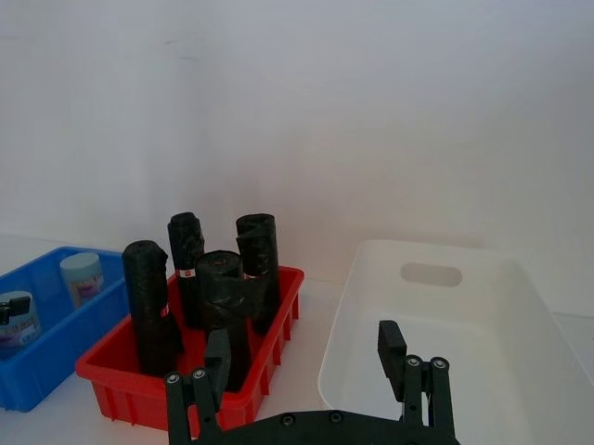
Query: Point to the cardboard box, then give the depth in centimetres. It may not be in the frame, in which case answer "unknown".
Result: unknown
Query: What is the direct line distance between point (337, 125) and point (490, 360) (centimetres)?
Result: Roughly 35.5 cm.
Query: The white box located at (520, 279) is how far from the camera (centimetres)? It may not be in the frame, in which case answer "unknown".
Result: Roughly 41.1 cm.
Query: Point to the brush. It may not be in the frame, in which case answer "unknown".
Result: unknown
